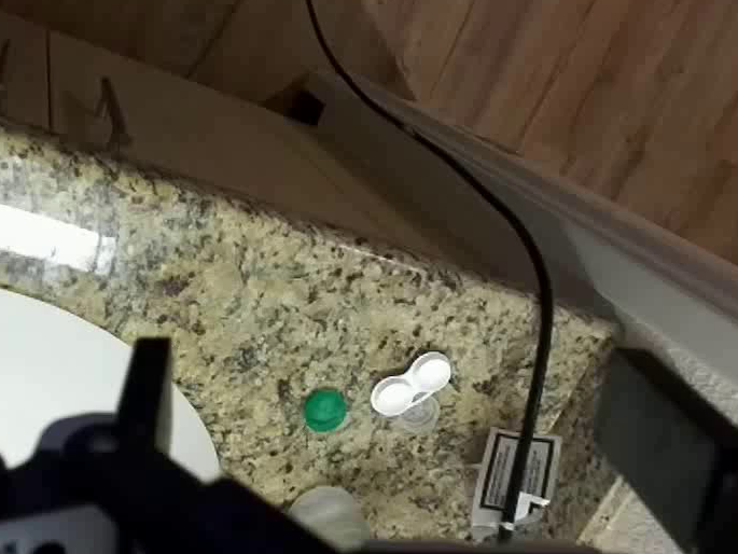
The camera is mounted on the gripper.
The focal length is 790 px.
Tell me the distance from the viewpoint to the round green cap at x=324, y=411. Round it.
Roughly 0.60 metres.

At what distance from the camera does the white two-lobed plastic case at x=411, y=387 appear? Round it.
Roughly 0.62 metres.

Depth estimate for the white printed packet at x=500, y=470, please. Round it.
Roughly 0.68 metres.

